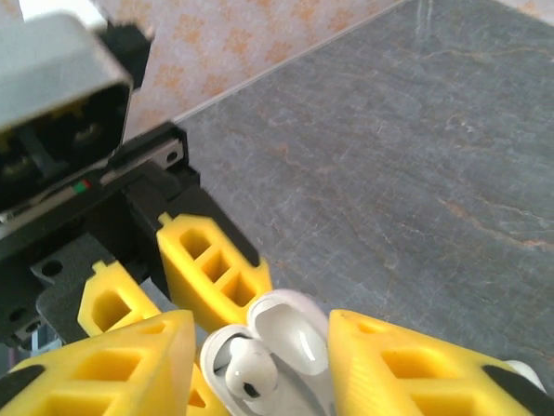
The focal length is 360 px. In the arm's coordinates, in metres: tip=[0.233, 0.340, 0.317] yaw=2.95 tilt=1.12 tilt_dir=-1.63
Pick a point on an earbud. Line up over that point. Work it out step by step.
Earbud: at (251, 374)
Where the gripper would land: (280, 347)
Error right in the image ≈ -0.009 m
Error up in the image ≈ -0.007 m
Image right, in the arm's axes = (cos(yaw), sin(yaw)) = (cos(2.95), sin(2.95)) = (-0.982, 0.190)
Image up, in the arm's axes = (-sin(yaw), cos(yaw)) = (-0.190, -0.982)
Move = error right × image right + error up × image up = -0.009 × (-0.982, 0.190) + (-0.007) × (-0.190, -0.982) = (0.010, 0.005) m
New position = tip + move = (0.233, 0.340) + (0.010, 0.005) = (0.243, 0.345) m
Length of the move = √(0.010² + 0.005²) = 0.011 m
Lined up already (within 0.02 m)? 0.011 < 0.02, so yes
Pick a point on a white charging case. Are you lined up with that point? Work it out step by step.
White charging case: at (290, 325)
Where the gripper would land: (280, 347)
Error right in the image ≈ 0.004 m
Error up in the image ≈ 0.006 m
Image right, in the arm's axes = (cos(yaw), sin(yaw)) = (cos(2.95), sin(2.95)) = (-0.982, 0.190)
Image up, in the arm's axes = (-sin(yaw), cos(yaw)) = (-0.190, -0.982)
Move = error right × image right + error up × image up = 0.004 × (-0.982, 0.190) + 0.006 × (-0.190, -0.982) = (-0.005, -0.005) m
New position = tip + move = (0.233, 0.340) + (-0.005, -0.005) = (0.228, 0.335) m
Length of the move = √((-0.005)² + (-0.005)²) = 0.007 m
Lined up (within 0.02 m)? 0.007 < 0.02, so yes
